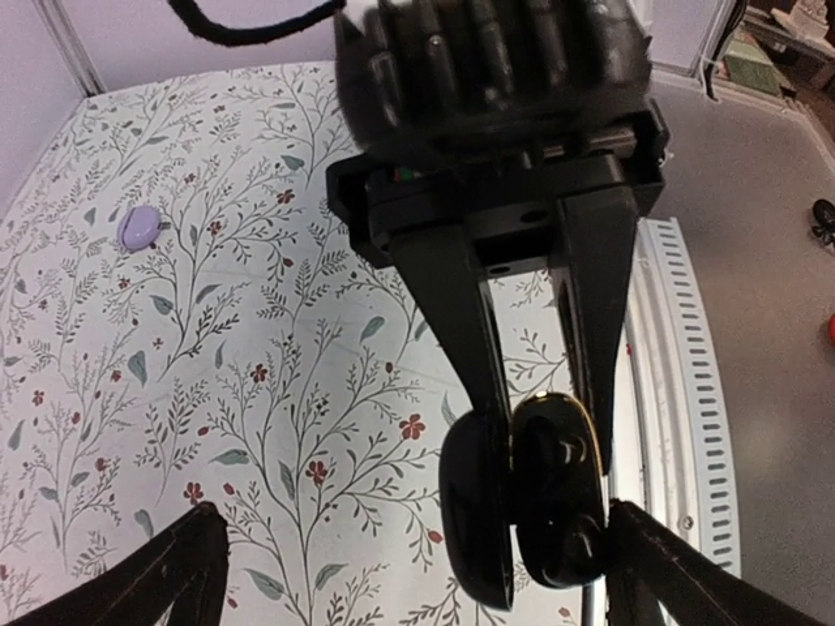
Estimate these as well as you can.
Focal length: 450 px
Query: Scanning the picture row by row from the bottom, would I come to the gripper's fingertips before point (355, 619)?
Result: No.
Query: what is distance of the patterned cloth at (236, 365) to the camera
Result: 0.326 m from the camera.
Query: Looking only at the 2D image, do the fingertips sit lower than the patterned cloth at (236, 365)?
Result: Yes.
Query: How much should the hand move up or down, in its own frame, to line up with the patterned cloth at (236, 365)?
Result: Go 0.094 m down.
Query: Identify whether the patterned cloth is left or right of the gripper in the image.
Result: From what I can see, left.
